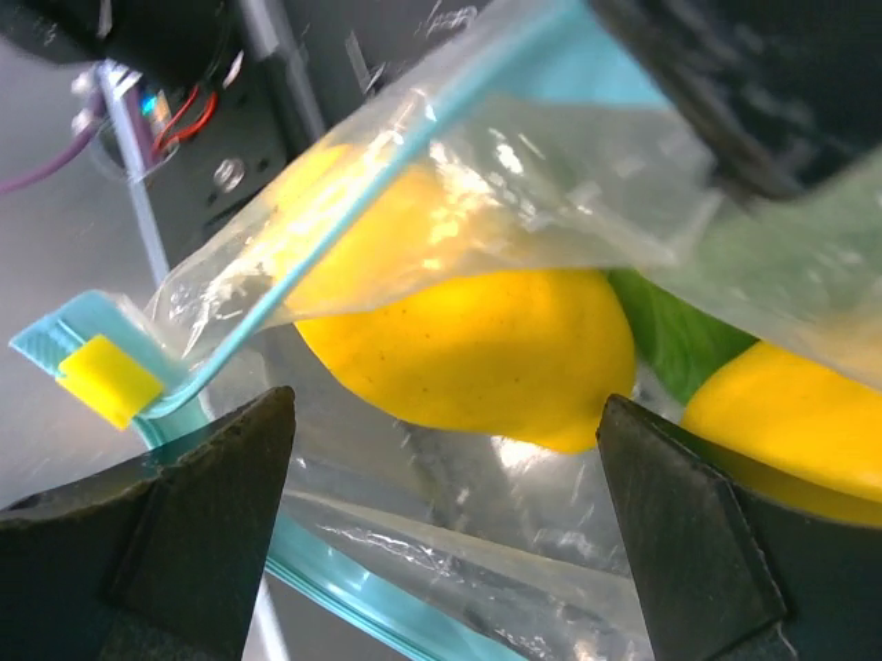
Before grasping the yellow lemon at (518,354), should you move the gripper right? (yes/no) yes
